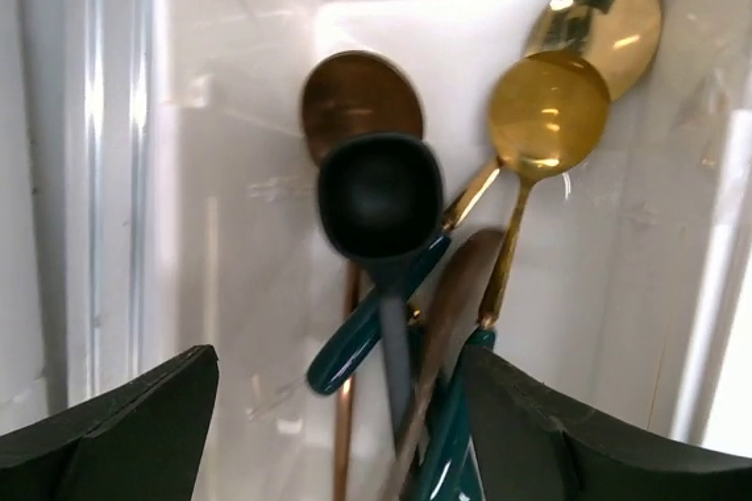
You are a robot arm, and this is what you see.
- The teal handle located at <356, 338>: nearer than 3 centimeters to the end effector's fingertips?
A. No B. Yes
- A.
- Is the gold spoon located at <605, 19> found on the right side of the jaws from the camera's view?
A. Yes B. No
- A.
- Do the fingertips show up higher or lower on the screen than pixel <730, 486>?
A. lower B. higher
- B.
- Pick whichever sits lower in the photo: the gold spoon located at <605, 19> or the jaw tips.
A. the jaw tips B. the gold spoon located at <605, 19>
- A.
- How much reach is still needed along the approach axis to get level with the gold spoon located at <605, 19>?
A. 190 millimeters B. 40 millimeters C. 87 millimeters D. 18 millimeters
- C.
